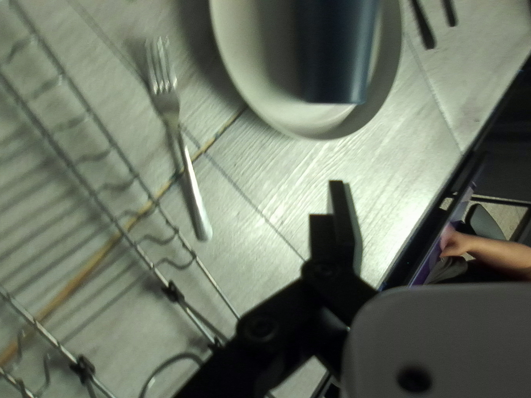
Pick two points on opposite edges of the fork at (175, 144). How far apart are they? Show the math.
Actual span ≈ 17.4 cm
Edge pixels: (151, 41), (197, 239)
Span in the image = √((197 − 151)² + (239 − 41)²) = 203 px
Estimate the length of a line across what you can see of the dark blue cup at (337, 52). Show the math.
Actual span ≈ 7.2 cm
Edge pixels: (297, 52), (372, 52)
Span in the image = 372 − 297 = 75 px
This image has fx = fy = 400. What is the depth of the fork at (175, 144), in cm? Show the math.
Depth = focal length × actual span / span in the image = 400 × 17.4 / 203 = 34.3 cm
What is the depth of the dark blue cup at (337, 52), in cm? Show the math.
Depth = focal length × actual span / span in the image = 400 × 7.2 / 75 = 38.4 cm
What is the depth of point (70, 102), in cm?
29.8
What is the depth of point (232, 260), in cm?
39.4
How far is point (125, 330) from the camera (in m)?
0.342
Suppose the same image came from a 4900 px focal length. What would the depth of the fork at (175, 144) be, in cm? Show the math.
Depth = focal length × actual span / span in the image = 4900 × 17.4 / 203 = 420.0 cm
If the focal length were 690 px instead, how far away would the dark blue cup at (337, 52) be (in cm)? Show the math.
Depth = focal length × actual span / span in the image = 690 × 7.2 / 75 = 66.2 cm
